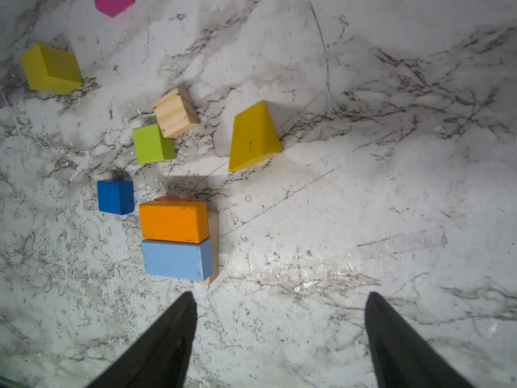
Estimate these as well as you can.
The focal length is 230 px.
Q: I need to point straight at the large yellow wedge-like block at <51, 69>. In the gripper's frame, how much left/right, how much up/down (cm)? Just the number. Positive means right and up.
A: [-21.1, 7.5]
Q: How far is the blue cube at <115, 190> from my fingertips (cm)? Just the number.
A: 20.6
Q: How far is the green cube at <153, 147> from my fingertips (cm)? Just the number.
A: 16.9
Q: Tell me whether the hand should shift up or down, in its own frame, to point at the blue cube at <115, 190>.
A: down
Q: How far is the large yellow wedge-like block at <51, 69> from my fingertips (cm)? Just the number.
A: 28.2
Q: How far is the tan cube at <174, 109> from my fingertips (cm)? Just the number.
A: 16.4
